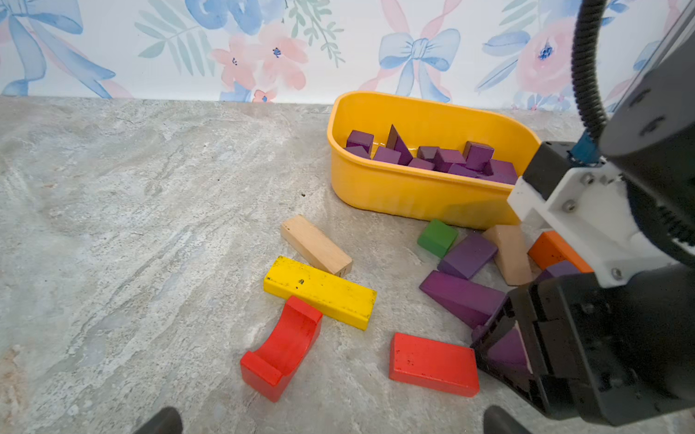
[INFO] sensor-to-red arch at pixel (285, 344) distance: 8.4 inches.
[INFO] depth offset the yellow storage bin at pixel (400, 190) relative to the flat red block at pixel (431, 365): 3.9 inches.
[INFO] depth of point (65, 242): 10.4 inches.
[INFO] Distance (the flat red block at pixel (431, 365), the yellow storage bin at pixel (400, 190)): 6.2 inches.
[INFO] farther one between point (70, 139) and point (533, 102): Point (533, 102).
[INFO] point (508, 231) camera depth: 12.8 inches.
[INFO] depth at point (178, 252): 10.8 inches.
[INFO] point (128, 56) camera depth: 18.1 inches.
